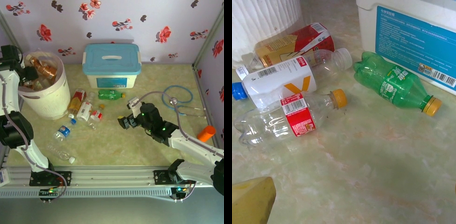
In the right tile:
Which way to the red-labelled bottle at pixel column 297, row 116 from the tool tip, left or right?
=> Left
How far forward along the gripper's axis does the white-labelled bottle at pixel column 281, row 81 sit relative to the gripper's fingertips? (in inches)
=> 8.1 in
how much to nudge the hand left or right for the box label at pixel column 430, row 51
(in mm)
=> 114 mm to the right
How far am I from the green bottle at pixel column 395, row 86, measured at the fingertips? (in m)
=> 0.214 m
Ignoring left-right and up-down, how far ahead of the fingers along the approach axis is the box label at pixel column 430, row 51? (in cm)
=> 24.8 cm
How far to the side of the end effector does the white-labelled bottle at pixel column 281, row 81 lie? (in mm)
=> 127 mm to the left
